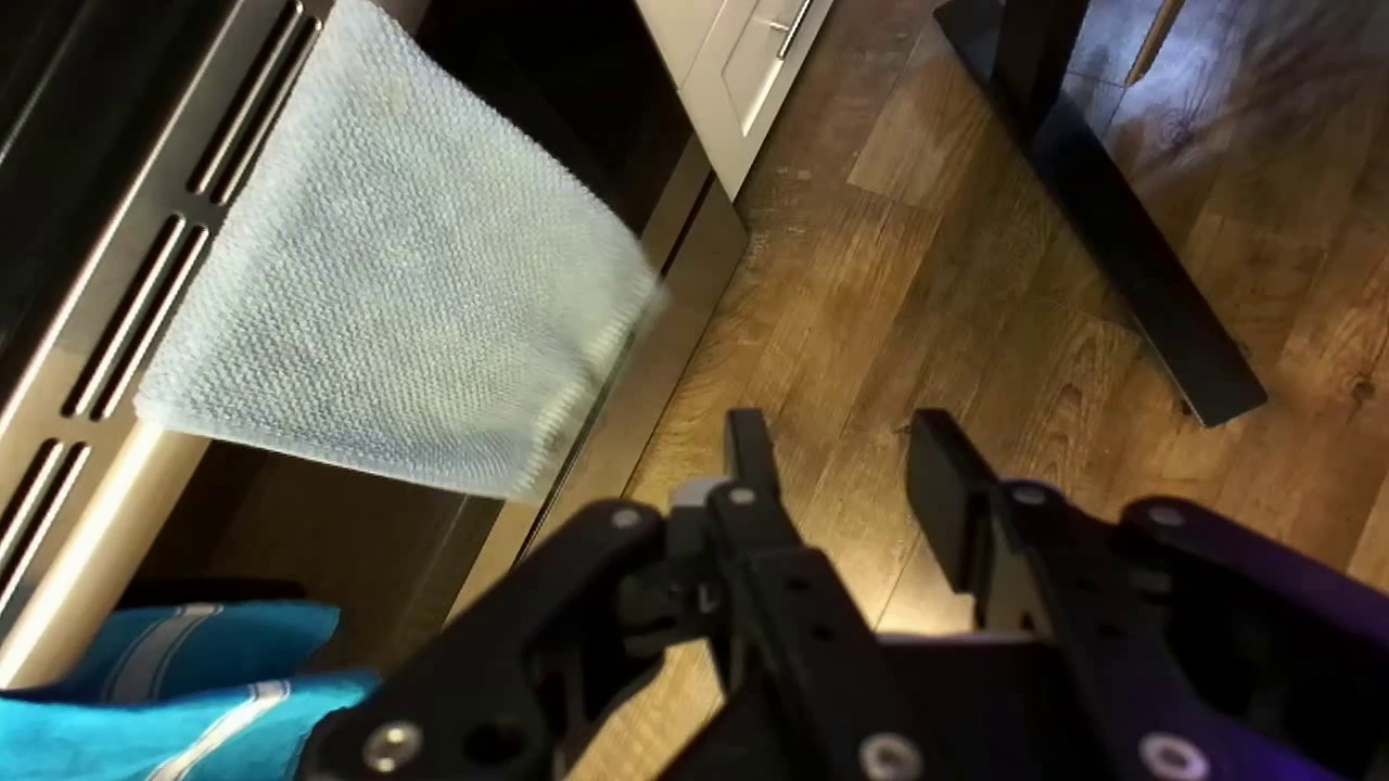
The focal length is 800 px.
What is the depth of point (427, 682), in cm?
8.6
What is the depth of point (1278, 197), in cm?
104.6
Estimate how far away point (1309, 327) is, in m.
1.008
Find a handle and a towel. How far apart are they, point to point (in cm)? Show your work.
Handle: pixel (104, 543), depth: about 35.7 cm
Towel: pixel (402, 271), depth: about 47.1 cm
Difference across the image: about 16.6 cm
Depth difference = 47.1 - 35.7 = 11.4 cm
Distance = sqrt(difference across the image^2 + depth difference^2) = sqrt(16.6^2 + 11.4^2) = 20.1 cm
